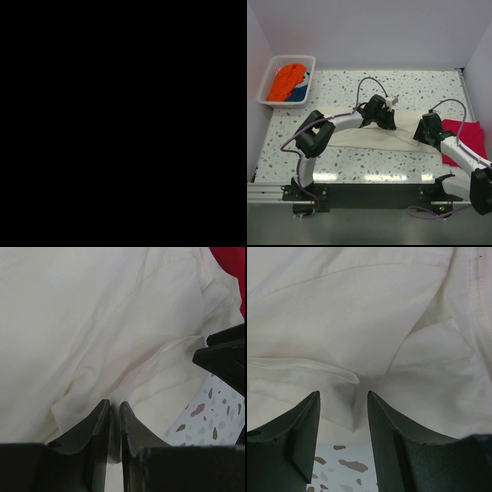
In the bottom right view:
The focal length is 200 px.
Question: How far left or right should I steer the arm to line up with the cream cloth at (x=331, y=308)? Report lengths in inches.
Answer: left: 0.4 inches

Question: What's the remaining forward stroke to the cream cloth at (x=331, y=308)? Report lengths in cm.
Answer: roughly 6.7 centimeters

